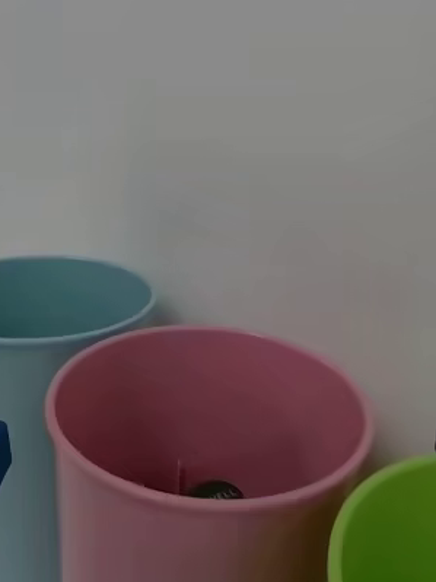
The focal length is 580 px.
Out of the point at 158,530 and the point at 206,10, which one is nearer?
the point at 158,530

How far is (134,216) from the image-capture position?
47.2 cm

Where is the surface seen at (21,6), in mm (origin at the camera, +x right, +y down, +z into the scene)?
(-185, -267, 525)

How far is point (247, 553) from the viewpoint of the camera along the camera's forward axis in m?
0.23

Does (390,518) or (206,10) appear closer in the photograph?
(390,518)

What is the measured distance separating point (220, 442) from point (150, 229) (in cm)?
17.7

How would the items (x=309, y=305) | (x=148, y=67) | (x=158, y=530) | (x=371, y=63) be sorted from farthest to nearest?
(x=148, y=67) > (x=309, y=305) > (x=371, y=63) > (x=158, y=530)

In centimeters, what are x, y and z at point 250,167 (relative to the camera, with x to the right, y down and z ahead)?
(2.1, -8.1, 37.4)

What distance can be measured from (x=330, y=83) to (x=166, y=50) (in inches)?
5.61

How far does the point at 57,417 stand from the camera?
28.1cm

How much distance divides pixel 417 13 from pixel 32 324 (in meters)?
0.38

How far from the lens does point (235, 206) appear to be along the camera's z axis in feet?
1.28

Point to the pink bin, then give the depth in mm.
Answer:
(210, 486), 390 mm

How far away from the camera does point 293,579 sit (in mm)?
249

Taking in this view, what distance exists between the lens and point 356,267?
1.102 feet

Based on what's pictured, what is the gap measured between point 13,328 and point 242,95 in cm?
27.5

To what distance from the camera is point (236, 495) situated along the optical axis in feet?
1.25

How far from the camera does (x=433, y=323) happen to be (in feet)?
1.02
